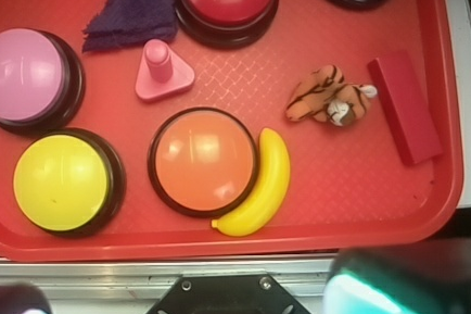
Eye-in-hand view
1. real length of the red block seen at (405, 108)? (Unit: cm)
around 8.9 cm
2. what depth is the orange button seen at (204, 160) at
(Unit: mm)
I'd say 258 mm.
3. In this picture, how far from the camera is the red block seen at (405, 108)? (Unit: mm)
Roughly 282 mm from the viewpoint.
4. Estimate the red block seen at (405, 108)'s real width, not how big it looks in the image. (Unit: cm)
Something like 3.3 cm.
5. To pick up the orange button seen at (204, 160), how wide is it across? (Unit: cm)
About 7.9 cm, judging by the image.
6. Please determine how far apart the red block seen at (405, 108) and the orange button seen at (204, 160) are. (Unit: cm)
Somewhere around 17.1 cm.
